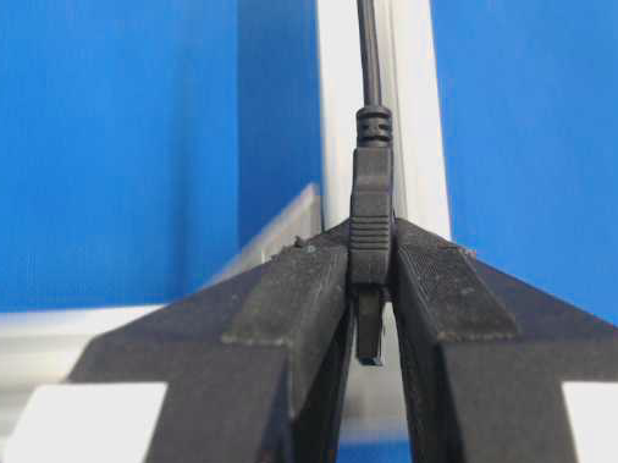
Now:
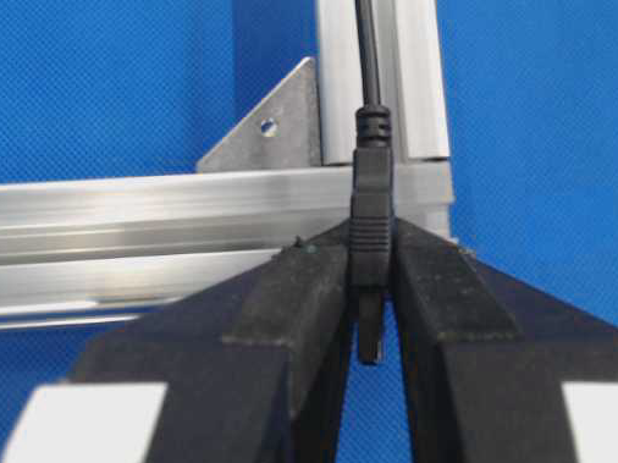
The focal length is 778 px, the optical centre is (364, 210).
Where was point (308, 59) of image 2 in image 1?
[312, 185]
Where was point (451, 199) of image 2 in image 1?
hidden
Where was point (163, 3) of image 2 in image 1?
[168, 124]
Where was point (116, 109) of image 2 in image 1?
[118, 234]
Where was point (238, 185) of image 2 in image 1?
hidden
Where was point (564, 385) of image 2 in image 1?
on the gripper
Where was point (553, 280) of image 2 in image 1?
hidden
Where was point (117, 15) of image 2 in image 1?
[122, 136]
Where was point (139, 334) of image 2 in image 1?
on the gripper
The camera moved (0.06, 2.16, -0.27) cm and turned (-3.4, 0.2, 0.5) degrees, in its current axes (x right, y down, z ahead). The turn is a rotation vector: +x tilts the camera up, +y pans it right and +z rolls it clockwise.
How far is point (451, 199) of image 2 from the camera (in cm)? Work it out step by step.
Same point in image 1: hidden, so can't triangulate
Depth by eye ≈ 17.3 cm
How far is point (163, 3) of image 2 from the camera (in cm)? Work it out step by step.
Same point in image 1: (168, 124)
Lens distortion: small
Without the rotation = (168, 124) rotated by (3.4, -0.2, -0.5) degrees = (163, 79)
Shift in y = 79 − 3 = 76 px
Pixels from centre = 79 − 210 = -131 px
Depth = (focal length × move down − pixels from centre × move ahead) / shift = (778 × 2.16 − (-131) × (-0.27)) / 76 = (1680.48 − 35.37) / 76 = 1645.11 / 76 = 21.6 cm
